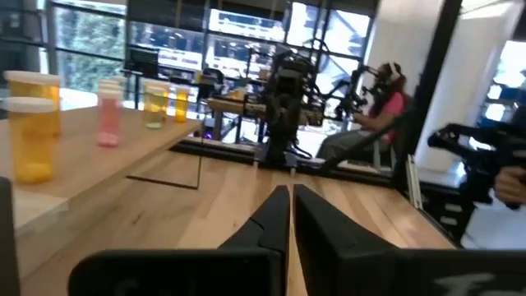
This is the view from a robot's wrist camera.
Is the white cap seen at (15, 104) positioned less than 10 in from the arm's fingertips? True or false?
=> true
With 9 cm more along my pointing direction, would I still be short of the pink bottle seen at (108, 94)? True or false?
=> true
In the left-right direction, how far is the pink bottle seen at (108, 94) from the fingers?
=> 180 mm left, more or less.
